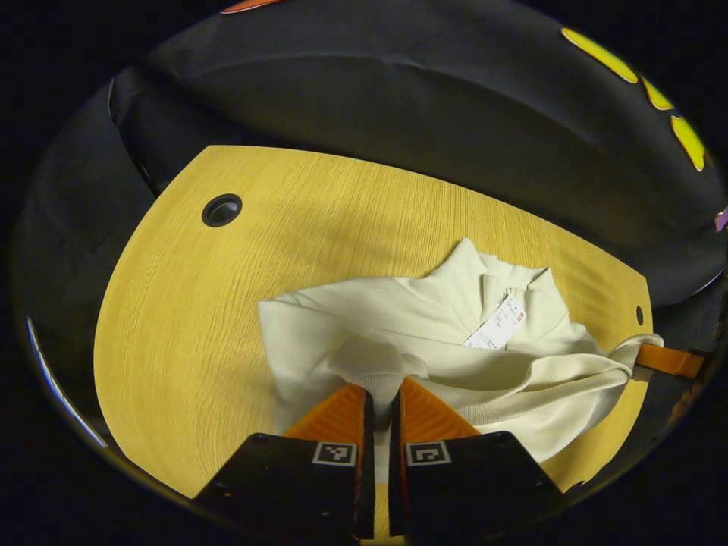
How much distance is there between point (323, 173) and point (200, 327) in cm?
28.9

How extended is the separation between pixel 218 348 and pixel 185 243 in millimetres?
172

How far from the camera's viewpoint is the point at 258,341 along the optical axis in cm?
22.9

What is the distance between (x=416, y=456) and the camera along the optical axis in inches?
2.27

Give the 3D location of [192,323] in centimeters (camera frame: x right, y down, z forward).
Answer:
(-20.1, 6.4, 22.6)

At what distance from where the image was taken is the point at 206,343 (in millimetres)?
219

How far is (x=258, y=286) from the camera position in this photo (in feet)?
0.829

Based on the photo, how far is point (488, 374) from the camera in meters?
0.212

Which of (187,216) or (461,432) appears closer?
(461,432)

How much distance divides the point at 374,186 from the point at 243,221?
190 millimetres

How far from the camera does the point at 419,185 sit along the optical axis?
330mm

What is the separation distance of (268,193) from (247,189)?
41 millimetres

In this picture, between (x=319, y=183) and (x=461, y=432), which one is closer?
(x=461, y=432)

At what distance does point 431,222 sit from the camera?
1.002 feet

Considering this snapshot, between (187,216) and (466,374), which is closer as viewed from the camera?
(466,374)

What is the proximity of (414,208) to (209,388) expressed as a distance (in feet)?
1.178

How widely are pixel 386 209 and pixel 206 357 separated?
303 mm

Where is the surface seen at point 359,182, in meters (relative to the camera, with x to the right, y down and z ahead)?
(-0.008, -0.149, 0.329)

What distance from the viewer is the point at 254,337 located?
9.05 inches

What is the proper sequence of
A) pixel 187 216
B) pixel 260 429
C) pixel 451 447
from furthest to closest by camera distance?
1. pixel 187 216
2. pixel 260 429
3. pixel 451 447

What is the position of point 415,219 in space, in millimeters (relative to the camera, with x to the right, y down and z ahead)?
(67, -80, 306)

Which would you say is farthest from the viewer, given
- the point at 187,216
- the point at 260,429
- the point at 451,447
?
the point at 187,216

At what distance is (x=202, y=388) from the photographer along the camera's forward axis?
0.197 meters
